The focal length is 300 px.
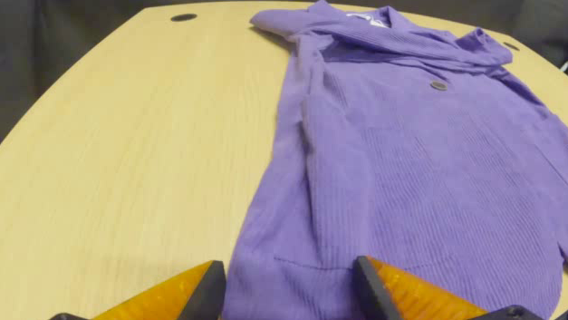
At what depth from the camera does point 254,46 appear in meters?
0.422

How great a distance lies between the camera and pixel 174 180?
0.220m

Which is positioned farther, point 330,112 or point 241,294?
point 330,112

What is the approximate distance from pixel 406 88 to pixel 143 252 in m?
0.339

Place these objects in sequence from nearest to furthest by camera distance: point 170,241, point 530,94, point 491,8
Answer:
point 170,241 → point 530,94 → point 491,8

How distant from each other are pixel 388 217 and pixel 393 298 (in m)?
0.098

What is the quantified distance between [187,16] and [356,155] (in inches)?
22.13

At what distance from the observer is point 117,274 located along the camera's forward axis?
15.7cm

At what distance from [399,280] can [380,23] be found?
0.603 meters

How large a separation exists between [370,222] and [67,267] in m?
0.225

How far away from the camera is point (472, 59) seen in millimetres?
371

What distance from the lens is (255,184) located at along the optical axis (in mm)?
221

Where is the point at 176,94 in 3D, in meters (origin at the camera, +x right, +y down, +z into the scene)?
(-0.126, -0.085, 0.313)

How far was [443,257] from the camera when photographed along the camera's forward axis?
0.562 ft

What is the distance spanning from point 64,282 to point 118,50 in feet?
1.458

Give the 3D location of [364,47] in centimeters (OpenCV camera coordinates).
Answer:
(11.4, -17.9, 37.0)

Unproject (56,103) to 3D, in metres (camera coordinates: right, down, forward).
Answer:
(-0.310, -0.080, 0.297)

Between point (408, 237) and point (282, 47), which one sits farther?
point (282, 47)

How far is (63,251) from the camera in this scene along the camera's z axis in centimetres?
16.1

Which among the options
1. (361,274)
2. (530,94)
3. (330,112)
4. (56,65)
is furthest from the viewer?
(56,65)

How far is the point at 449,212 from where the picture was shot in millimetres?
199

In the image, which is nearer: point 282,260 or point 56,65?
point 282,260

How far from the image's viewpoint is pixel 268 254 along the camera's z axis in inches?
6.87
